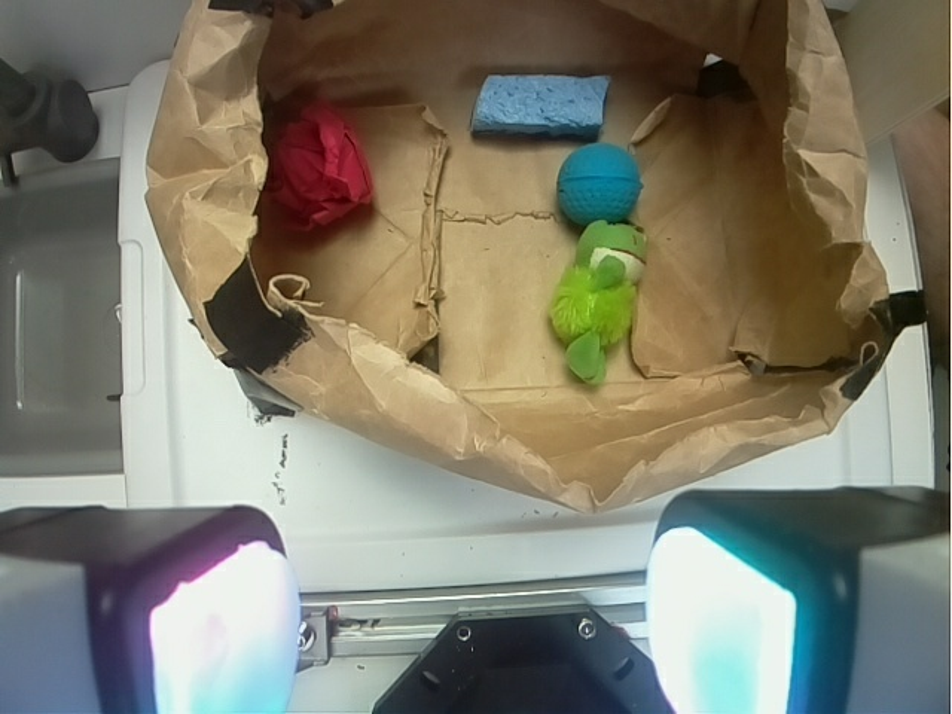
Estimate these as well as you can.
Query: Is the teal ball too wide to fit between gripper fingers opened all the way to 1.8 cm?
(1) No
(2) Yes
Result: 2
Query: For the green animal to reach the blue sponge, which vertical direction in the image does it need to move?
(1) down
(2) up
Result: 2
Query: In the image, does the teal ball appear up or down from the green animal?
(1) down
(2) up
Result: 2
